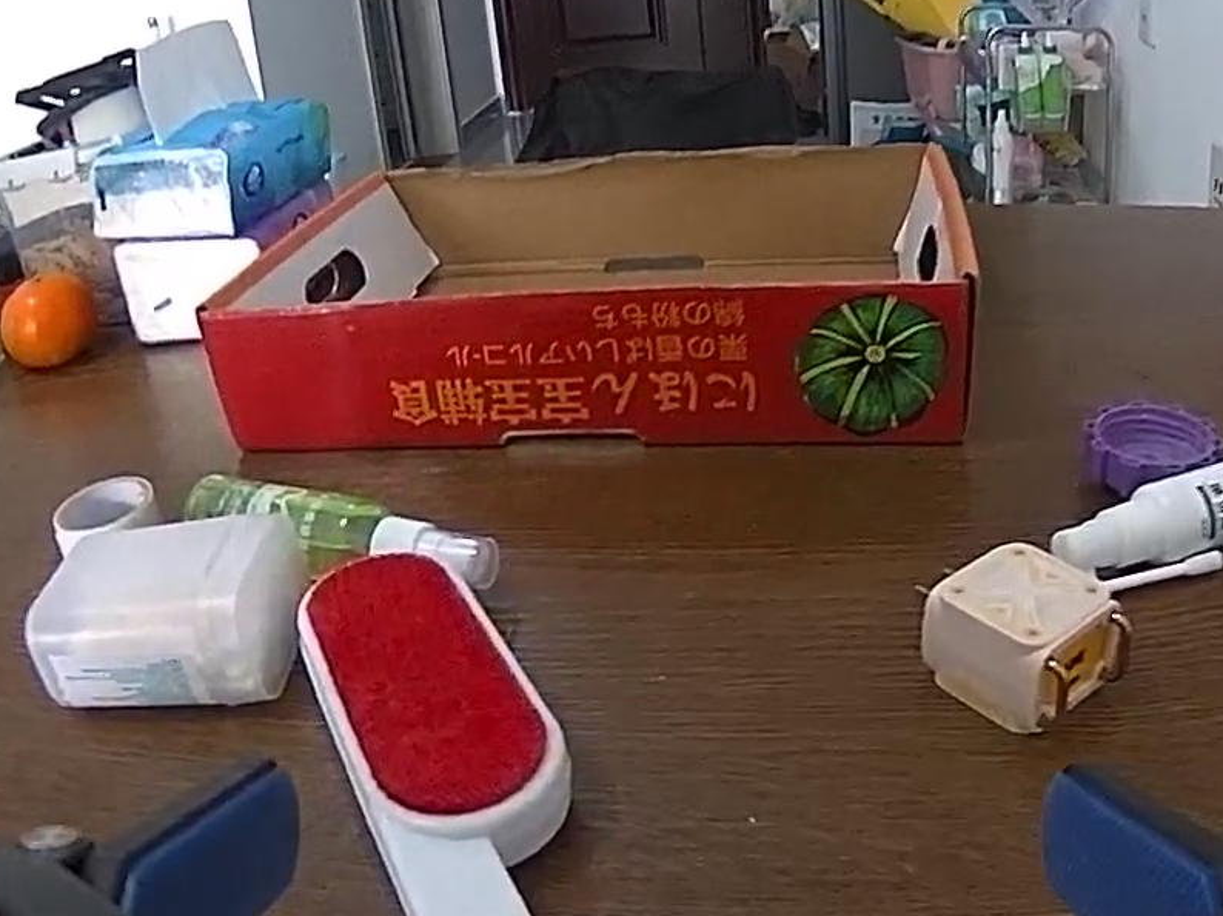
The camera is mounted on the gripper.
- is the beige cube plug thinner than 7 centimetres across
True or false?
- True
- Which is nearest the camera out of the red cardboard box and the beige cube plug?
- It looks like the beige cube plug is nearer.
